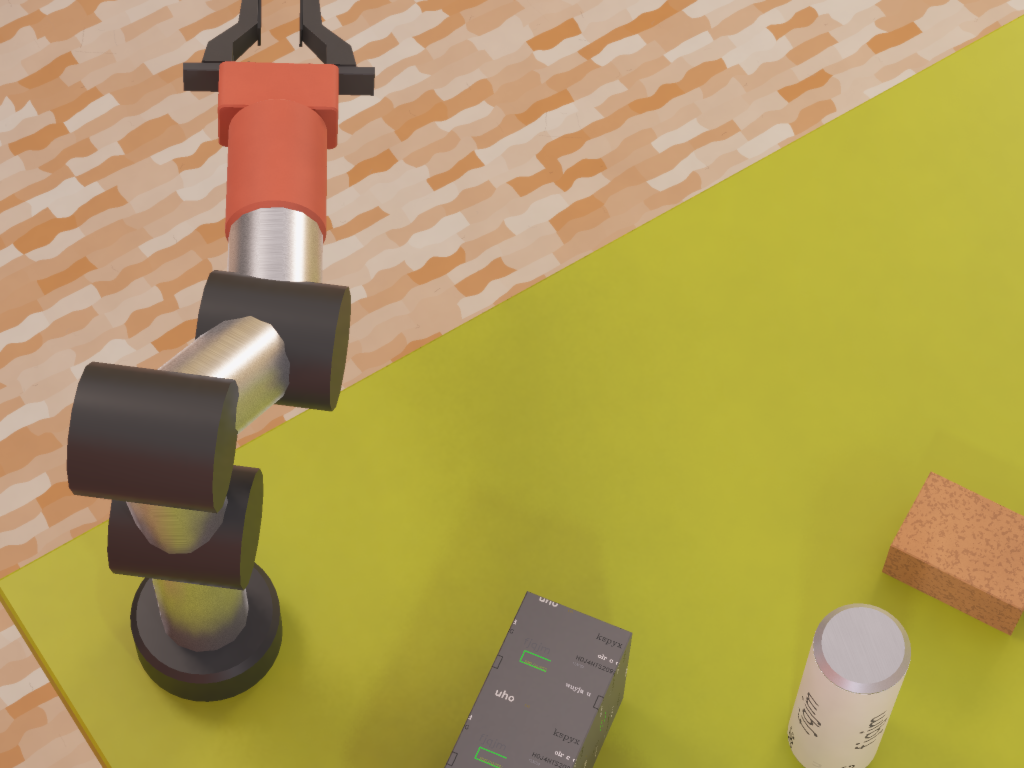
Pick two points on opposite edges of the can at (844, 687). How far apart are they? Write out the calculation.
Actual span ≈ 5.1 cm
Edge pixels: (803, 676), (894, 702)
Span in pixels = sqrt((894 - 803)^2 + (702 - 676)^2) = 95 px
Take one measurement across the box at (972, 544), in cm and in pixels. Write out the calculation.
Actual span ≈ 6.6 cm
Edge pixels: (944, 602), (994, 502)
Span in pixels = sqrt((994 - 944)^2 + (602 - 502)^2) = 112 px
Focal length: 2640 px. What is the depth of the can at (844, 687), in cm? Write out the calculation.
Distance from the camera = focal length * actual span / span in pixels = 2640 * 5.1 / 95 = 141.7 cm
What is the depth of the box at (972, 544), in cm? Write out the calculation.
Distance from the camera = focal length * actual span / span in pixels = 2640 * 6.6 / 112 = 155.6 cm
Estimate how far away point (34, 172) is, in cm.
257.2
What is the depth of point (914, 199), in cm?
172.7
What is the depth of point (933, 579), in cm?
156.7
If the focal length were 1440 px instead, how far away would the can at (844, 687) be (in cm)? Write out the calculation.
Distance from the camera = focal length * actual span / span in pixels = 1440 * 5.1 / 95 = 77.3 cm
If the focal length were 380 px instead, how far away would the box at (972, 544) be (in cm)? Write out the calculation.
Distance from the camera = focal length * actual span / span in pixels = 380 * 6.6 / 112 = 22.4 cm
